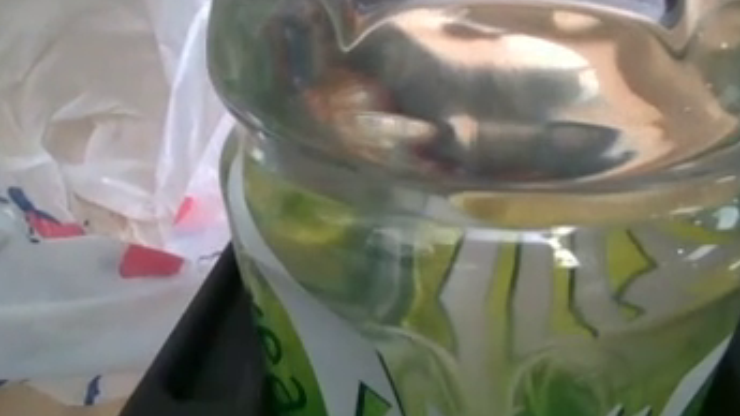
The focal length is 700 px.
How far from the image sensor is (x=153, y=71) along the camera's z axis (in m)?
0.321

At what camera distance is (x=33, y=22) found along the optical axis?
0.318 metres

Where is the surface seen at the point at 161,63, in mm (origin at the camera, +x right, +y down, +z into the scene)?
(-92, -64, 320)

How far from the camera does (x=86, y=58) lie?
0.327 m

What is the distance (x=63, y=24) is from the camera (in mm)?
321

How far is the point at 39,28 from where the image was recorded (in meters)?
0.320

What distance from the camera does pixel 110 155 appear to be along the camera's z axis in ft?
1.061

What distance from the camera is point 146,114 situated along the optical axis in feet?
1.052

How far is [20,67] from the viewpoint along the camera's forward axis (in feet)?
1.064

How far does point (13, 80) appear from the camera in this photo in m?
0.325
